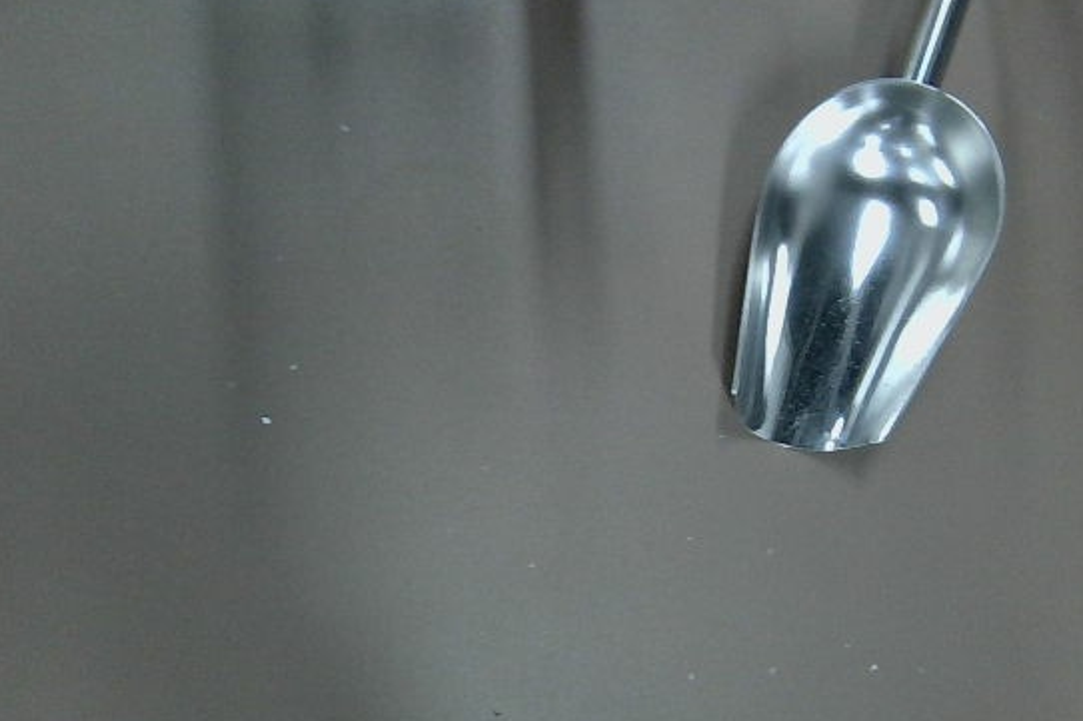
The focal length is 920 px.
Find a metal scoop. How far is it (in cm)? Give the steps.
Location: (882, 198)
Edges: (785, 140), (990, 256)
Apparent size = √((990 − 785)² + (256 − 140)²) = 236 px
True size ≈ 9.6 cm
Depth = focal length × true size ÷ apparent size = 920 × 9.6 ÷ 236 = 37.4 cm
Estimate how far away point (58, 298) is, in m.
0.350
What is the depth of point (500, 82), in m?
0.377
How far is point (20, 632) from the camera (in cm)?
34.8
